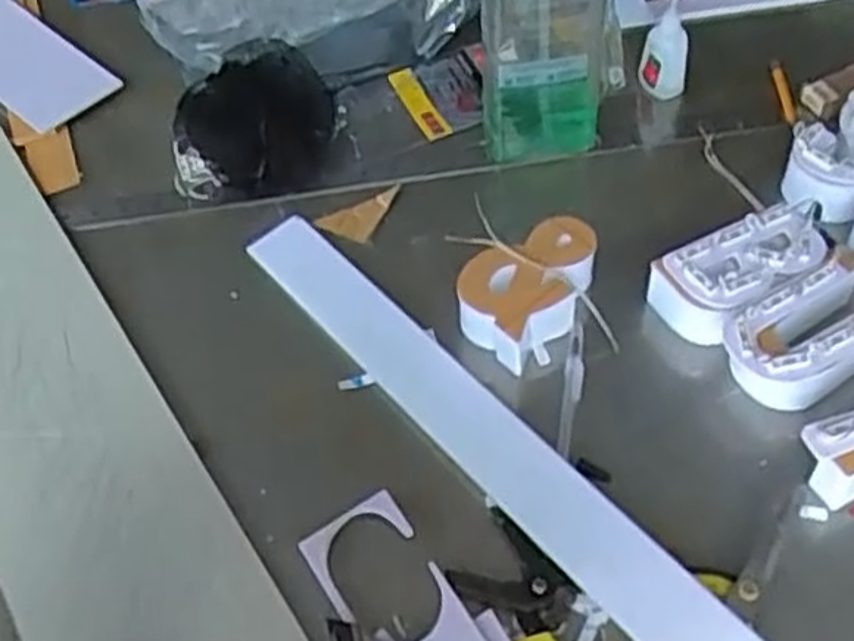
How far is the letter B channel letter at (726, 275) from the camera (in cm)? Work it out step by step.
Edges: (657, 315), (823, 234)
Physical size ~ 13.0 cm
Apparent size = sqrt((823 - 657)**2 + (315 - 234)**2) = 185 px
Focal length ~ 970 px
Distance = focal length * physical size / apparent size = 970 * 13.0 / 185 = 68.2 cm
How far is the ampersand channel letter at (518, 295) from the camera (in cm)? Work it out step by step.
Edges: (544, 219), (544, 366)
Physical size ~ 10.5 cm
Apparent size = 366 - 219 = 147 px
Distance = focal length * physical size / apparent size = 970 * 10.5 / 147 = 69.3 cm
